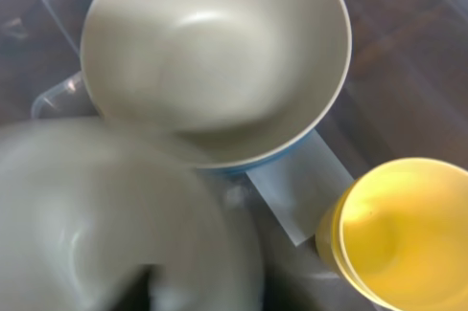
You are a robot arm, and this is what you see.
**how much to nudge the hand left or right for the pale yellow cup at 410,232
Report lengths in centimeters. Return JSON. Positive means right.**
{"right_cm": 14.1}

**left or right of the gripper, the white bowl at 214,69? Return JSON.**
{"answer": "right"}

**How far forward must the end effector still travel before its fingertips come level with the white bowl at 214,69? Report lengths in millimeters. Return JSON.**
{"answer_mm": 201}

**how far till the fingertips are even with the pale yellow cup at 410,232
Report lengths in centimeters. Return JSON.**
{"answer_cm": 9.5}

